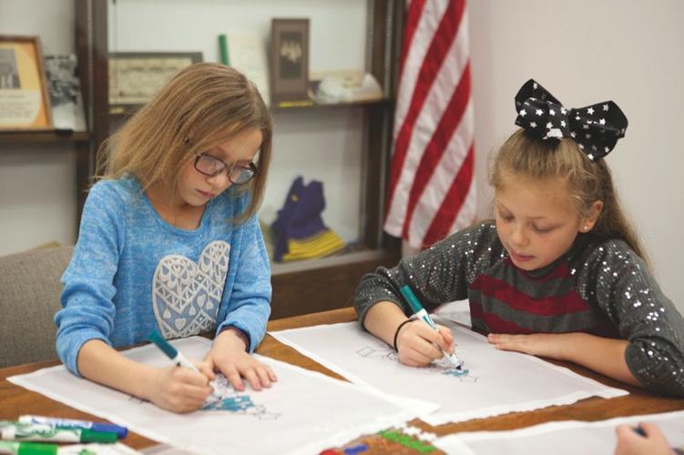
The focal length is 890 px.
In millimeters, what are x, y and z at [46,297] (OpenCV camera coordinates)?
(-608, 144, 1837)

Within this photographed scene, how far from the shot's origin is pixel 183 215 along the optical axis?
5.74 ft

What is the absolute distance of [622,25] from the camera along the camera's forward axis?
125 inches

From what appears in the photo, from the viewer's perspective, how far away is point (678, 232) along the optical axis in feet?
10.1

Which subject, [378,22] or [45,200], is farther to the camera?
[378,22]

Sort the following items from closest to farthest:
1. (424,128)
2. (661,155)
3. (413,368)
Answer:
(413,368) → (661,155) → (424,128)

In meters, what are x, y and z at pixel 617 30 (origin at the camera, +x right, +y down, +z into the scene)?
(0.99, -0.71, 3.19)

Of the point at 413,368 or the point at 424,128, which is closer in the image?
the point at 413,368

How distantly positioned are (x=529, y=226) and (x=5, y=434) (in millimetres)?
943

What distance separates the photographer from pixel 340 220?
4105 mm

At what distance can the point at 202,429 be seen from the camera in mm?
1260

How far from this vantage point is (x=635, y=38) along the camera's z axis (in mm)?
3123

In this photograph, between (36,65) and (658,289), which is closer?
(658,289)

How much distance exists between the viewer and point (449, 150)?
376 cm

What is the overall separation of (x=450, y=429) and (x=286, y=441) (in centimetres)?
25

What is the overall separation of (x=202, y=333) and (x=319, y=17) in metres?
2.39

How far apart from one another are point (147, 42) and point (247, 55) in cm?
45

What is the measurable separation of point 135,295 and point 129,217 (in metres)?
0.15

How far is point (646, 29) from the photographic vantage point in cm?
308

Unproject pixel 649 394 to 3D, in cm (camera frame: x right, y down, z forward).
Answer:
(52, 28, 151)

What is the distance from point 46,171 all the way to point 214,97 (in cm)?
187

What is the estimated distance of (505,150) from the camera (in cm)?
166

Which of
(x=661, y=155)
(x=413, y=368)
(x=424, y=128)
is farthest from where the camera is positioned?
(x=424, y=128)
